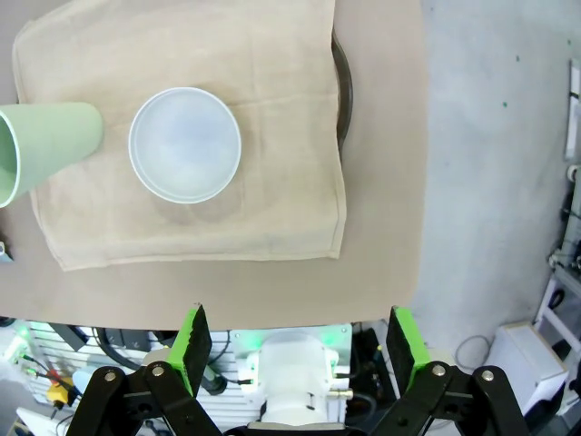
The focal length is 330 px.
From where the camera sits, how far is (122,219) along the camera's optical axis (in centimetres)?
36.8

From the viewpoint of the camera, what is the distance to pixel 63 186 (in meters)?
0.356

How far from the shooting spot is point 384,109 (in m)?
0.342

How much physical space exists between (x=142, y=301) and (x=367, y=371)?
3.798 ft

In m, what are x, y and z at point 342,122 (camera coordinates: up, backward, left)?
(0.102, -0.316, -0.051)

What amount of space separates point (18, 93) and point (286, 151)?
37.2cm

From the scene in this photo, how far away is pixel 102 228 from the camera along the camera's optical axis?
36.9 cm

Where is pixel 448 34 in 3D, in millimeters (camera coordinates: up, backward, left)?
(752, -1058, -620)

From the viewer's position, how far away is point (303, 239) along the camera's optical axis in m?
0.394

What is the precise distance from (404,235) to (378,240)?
0.035 m

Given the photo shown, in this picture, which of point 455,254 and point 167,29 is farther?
point 455,254

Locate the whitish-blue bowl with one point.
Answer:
(186, 144)

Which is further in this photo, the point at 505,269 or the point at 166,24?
the point at 505,269

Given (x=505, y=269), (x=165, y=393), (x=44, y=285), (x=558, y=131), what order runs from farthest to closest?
(x=505, y=269)
(x=558, y=131)
(x=44, y=285)
(x=165, y=393)

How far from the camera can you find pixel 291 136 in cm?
34.3

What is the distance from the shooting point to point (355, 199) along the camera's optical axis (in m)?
0.382

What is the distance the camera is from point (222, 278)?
0.421 m

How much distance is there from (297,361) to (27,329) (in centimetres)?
71.7
